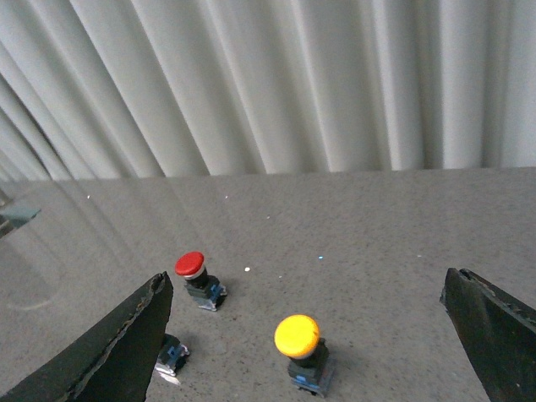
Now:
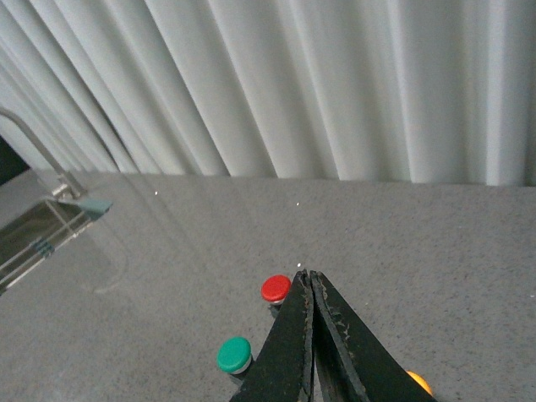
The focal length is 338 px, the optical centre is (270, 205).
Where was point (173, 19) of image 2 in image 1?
[99, 17]
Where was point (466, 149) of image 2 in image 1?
[374, 140]
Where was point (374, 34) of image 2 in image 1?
[286, 33]
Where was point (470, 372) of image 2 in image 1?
[363, 323]
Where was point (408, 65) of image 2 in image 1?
[315, 61]
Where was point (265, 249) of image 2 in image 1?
[191, 239]
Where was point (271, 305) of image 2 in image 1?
[185, 279]
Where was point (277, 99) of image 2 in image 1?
[204, 96]
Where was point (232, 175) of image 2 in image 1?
[167, 175]
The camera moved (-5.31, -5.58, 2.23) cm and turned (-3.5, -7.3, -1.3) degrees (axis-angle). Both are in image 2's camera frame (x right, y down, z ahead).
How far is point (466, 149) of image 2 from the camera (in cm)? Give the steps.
Match in image 1: (374, 140)
Lens distortion: small
With the camera's turn undone = (374, 140) rotated by (3.5, 7.3, 1.3) degrees = (427, 117)
Shift in x = 427 − 466 = -39 px
Pixels from centre = 427 − 270 = 157 px
Depth = (focal length × move right − pixels from centre × move ahead) ÷ shift = (338 × (-5.31) − 157 × 2.23) ÷ (-39) = (-1794.78 − 350.11) ÷ (-39) = -2144.89 ÷ (-39) = 55.0 cm
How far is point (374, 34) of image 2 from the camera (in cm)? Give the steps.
Match in image 1: (286, 33)
Lens distortion: small
With the camera's turn undone = (286, 33) rotated by (3.5, 7.3, 1.3) degrees = (335, 4)
Shift in x = 335 − 374 = -39 px
Pixels from centre = 335 − 270 = 65 px
Depth = (focal length × move right − pixels from centre × move ahead) ÷ shift = (338 × (-5.31) − 65 × 2.23) ÷ (-39) = (-1794.78 − 144.95) ÷ (-39) = -1939.73 ÷ (-39) = 49.7 cm
